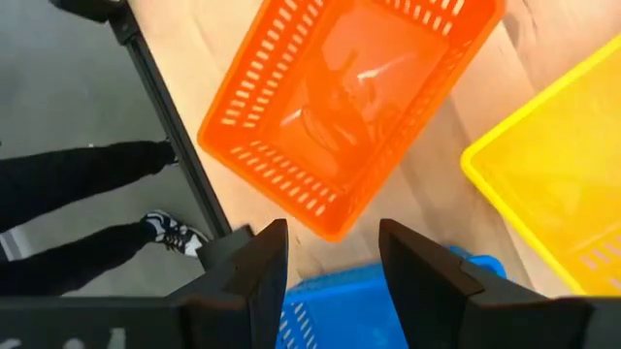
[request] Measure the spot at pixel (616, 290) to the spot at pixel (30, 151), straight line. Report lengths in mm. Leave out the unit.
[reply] 1967
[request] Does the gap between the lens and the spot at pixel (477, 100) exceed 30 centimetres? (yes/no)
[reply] no
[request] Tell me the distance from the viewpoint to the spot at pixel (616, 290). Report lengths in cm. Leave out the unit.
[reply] 16.1
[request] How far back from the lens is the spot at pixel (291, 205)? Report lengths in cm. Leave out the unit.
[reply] 19.3
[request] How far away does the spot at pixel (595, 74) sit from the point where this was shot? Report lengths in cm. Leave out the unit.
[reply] 18.2
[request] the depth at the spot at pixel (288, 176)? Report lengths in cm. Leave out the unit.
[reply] 22.0
